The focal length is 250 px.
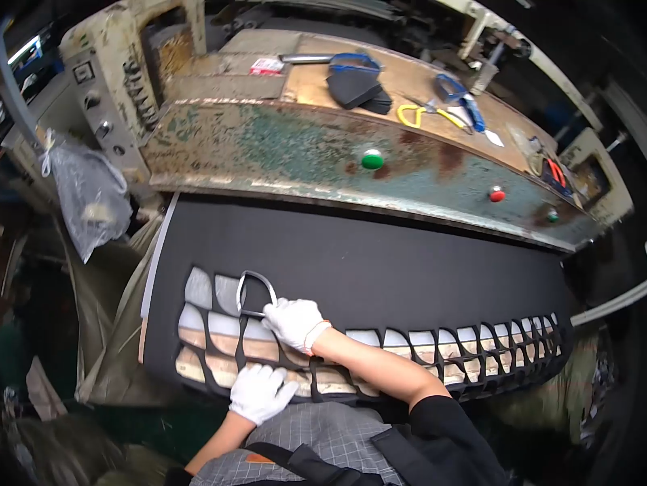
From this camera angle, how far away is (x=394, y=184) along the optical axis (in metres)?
0.50

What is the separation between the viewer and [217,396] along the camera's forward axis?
397 millimetres

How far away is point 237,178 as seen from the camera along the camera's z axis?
0.49 meters

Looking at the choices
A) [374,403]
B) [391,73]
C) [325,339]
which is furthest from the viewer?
[391,73]

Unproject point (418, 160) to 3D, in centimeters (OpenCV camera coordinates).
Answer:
(18.4, -16.0, 43.7)

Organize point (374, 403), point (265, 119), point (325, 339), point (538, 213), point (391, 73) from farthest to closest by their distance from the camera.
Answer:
point (538, 213) > point (391, 73) > point (374, 403) > point (325, 339) > point (265, 119)

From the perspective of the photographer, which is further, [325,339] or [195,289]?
[195,289]

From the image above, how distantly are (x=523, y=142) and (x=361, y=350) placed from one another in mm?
754

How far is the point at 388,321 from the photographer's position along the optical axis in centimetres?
51.5

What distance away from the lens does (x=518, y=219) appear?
0.59 meters

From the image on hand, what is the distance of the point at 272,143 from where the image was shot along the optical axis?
0.41 m

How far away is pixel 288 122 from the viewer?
37.2 cm

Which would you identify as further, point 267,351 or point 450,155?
point 267,351

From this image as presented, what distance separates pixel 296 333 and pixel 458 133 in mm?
515

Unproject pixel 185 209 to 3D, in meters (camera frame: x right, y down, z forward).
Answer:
(-0.329, -0.082, 0.526)

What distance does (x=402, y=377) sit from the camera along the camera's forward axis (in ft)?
1.20

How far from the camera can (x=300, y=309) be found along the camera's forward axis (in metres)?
0.43

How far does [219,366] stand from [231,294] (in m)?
0.16

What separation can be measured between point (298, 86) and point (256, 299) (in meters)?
0.42

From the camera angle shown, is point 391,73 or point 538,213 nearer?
point 391,73

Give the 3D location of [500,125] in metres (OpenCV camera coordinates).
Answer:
(0.528, -0.350, 0.537)

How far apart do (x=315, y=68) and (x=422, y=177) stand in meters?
0.33

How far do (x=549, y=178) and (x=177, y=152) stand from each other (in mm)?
929
